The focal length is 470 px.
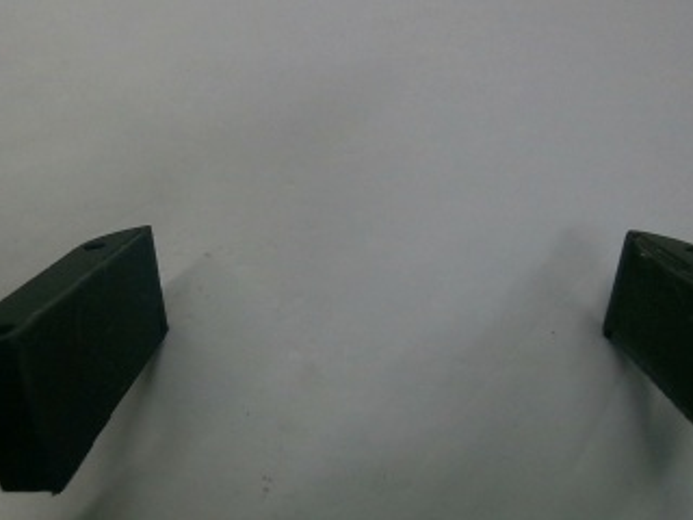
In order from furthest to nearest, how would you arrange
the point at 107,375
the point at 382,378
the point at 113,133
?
the point at 113,133
the point at 382,378
the point at 107,375

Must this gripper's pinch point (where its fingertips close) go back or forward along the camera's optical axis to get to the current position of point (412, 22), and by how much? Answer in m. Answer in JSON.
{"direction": "forward", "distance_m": 0.025}

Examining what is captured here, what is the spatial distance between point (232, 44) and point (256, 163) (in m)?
0.04

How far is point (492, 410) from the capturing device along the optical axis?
91mm

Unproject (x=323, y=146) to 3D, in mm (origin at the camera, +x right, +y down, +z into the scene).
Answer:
(-6, -28, 117)

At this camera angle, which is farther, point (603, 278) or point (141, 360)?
point (603, 278)

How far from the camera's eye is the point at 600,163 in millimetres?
117

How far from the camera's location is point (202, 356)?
9.5 cm

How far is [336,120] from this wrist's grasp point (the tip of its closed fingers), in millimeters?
41

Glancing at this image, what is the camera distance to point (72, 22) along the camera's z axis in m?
0.13

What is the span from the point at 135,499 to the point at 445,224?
0.08 m

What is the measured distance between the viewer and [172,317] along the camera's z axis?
0.10 meters

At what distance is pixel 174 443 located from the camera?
8.8 cm

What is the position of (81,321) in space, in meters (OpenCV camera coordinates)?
(-0.037, 0.009, 0.066)

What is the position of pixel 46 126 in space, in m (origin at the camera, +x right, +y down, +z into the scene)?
(-0.075, -0.033, 0.118)

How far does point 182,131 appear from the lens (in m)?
0.12

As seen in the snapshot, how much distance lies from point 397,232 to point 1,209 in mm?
91

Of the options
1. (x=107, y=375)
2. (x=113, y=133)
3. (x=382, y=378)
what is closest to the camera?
(x=107, y=375)

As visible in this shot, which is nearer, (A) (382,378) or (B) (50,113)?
(A) (382,378)

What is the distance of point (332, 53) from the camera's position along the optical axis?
13.0 cm

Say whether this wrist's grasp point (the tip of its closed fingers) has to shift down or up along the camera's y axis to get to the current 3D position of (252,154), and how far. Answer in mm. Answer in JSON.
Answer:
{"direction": "up", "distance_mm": 28}

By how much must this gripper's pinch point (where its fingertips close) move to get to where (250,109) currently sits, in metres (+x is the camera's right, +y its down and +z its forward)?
(-0.037, -0.041, 0.010)

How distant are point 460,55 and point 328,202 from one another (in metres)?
0.06

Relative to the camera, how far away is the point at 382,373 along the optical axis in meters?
0.09

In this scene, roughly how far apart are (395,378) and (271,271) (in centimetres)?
3.5

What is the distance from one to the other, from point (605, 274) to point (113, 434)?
0.11 meters
